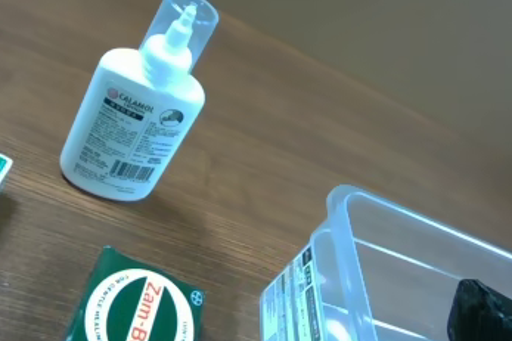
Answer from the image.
What's the distance from the claw tips to the green packet at (137,318)? (Unit: cm)
15.4 centimetres.

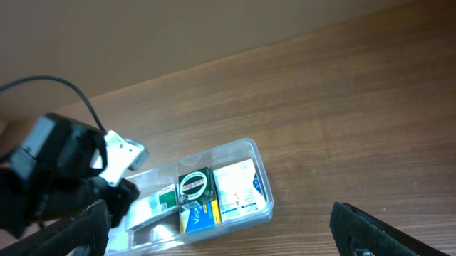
What's the distance from the claw tips to the container at (157,237)? (Unit: cm)
42.8 centimetres.

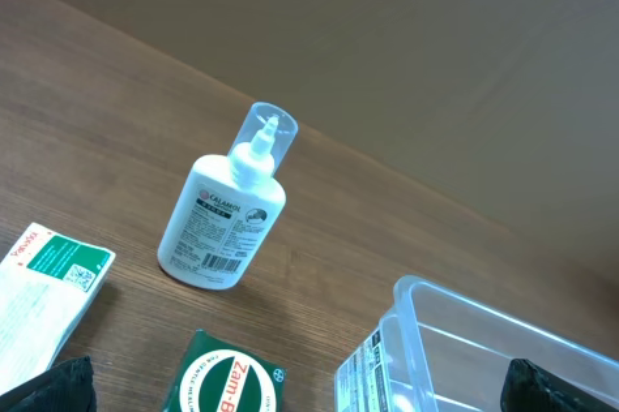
What's the distance from the claw tips to the small white bottle at (231,201)? (Unit: cm)
17.7 centimetres.

